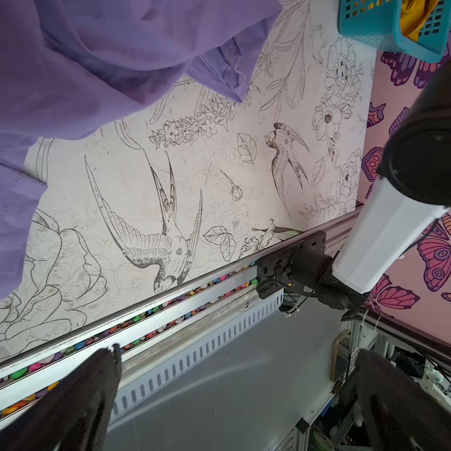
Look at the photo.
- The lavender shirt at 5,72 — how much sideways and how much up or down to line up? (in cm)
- left: 15.1 centimetres, up: 9.4 centimetres
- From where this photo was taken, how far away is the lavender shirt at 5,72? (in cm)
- 16.4 centimetres
